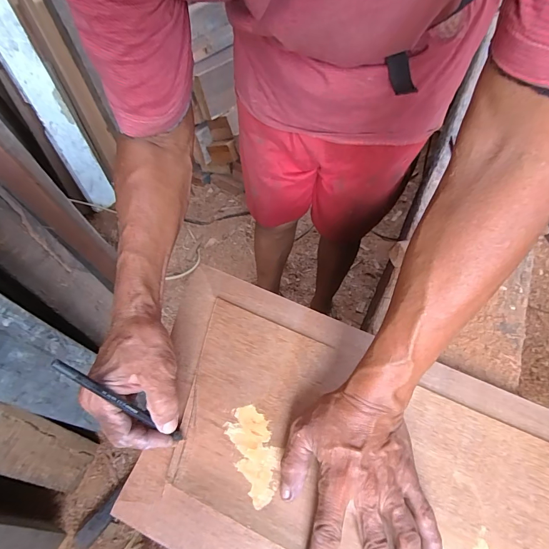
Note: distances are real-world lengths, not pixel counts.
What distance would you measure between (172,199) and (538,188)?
32.5cm

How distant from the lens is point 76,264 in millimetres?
778

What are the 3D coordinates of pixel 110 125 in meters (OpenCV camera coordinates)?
(-0.602, -0.540, 1.303)

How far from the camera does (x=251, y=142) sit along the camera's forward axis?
661 mm

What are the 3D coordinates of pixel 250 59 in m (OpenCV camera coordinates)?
(-0.038, -0.317, 0.545)

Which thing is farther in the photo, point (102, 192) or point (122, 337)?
point (102, 192)

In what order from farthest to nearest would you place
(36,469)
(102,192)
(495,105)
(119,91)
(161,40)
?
(102,192) → (36,469) → (119,91) → (161,40) → (495,105)

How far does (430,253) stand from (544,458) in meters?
0.261

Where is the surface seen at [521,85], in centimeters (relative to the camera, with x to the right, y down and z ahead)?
(14.1, -10.7, 21.4)

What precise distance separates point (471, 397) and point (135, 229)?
0.402m

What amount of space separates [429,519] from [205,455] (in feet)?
0.677

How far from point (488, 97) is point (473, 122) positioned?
0.77 inches

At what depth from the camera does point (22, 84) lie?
3.732 feet

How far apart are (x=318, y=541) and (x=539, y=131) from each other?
333mm

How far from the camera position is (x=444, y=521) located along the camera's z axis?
30.9 cm

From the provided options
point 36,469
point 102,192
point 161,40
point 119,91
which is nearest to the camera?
point 161,40

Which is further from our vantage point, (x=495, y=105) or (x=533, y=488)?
(x=533, y=488)

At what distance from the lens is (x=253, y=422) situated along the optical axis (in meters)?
0.342

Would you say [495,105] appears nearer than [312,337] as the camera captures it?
Yes

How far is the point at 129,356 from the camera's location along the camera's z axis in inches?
11.52

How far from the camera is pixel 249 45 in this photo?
0.527 metres

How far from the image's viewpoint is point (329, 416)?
315 mm

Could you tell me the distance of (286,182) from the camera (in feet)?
2.294
